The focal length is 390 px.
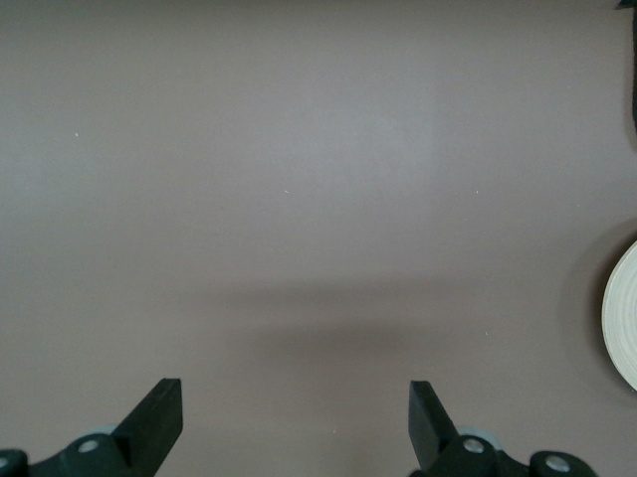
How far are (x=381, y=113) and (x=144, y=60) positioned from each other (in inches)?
14.34

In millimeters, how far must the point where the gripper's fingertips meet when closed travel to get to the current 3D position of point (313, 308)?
432

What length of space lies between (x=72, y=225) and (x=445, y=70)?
61.8 centimetres

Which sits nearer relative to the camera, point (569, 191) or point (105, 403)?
point (569, 191)

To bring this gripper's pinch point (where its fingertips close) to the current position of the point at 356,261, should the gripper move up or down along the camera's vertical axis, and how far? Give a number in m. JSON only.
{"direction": "up", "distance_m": 0.034}

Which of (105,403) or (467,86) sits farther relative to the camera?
(105,403)

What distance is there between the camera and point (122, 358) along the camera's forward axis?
2.047 ft

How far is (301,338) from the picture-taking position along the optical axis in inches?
23.66

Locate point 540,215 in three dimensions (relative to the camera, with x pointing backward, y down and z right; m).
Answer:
(-0.563, -0.041, 0.322)

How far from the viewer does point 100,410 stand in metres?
0.636

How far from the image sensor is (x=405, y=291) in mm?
584

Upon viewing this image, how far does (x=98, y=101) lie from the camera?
585 mm

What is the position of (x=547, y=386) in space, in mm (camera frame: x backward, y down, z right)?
(-587, 220, 347)

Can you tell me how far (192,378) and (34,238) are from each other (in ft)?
1.114

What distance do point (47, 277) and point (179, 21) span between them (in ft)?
1.489

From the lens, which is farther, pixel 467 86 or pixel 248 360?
pixel 248 360

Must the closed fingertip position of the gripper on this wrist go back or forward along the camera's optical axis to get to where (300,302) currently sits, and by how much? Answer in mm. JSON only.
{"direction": "forward", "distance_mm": 431}

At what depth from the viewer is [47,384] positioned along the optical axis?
63.7 cm

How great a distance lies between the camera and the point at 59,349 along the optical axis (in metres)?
0.630

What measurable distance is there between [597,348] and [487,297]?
185mm

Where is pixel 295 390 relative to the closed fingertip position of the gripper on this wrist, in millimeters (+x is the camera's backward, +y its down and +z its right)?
(-446, 171, -32)

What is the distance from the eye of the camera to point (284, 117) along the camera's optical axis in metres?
0.571

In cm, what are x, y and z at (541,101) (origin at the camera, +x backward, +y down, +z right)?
(-54.7, -20.2, 31.6)

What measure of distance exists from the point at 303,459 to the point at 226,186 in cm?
45.4

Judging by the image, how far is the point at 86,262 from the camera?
0.612m
